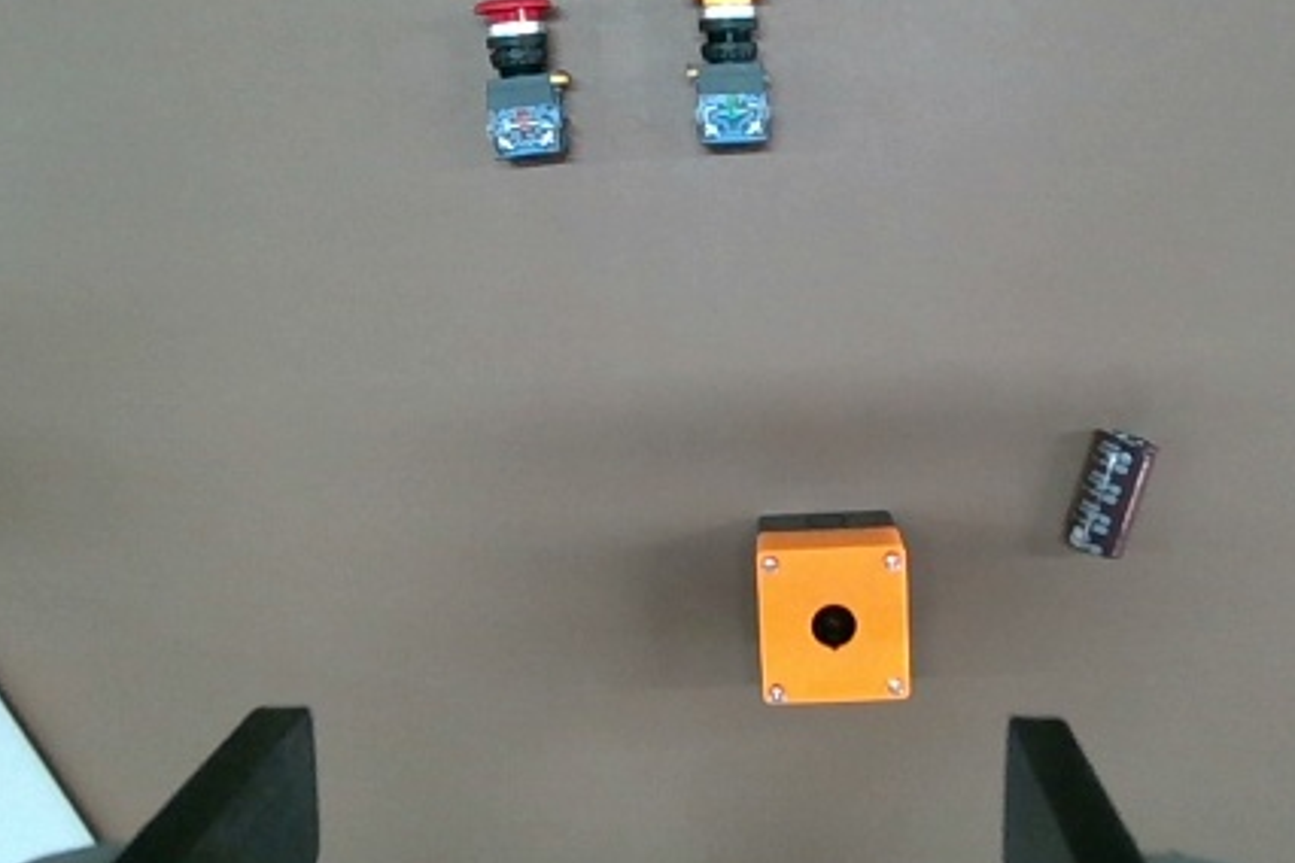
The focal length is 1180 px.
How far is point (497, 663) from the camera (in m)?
0.641
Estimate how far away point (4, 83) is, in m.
0.604
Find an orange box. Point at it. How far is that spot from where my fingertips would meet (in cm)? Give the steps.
Where the fingertips would meet: pixel (671, 746), depth ≈ 16.4 cm
Orange box: pixel (834, 572), depth ≈ 56.9 cm
Ahead = object depth - fingertip depth = 56.9 - 16.4 = 40.5 cm
Right of the fingertips ≈ 5.2 cm
Down from the fingertips ≈ 6.4 cm
Distance = √(ahead² + right² + down²) = √(40.5² + 5.2² + 6.4²) = 41.3 cm
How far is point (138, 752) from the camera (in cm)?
65.0
